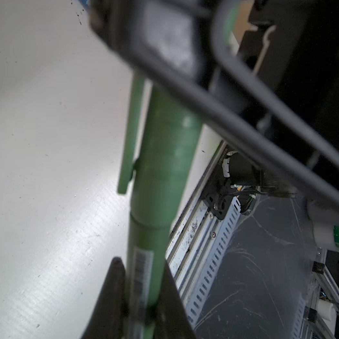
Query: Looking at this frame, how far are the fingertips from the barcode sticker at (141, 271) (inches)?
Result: It measures 1.3 in.
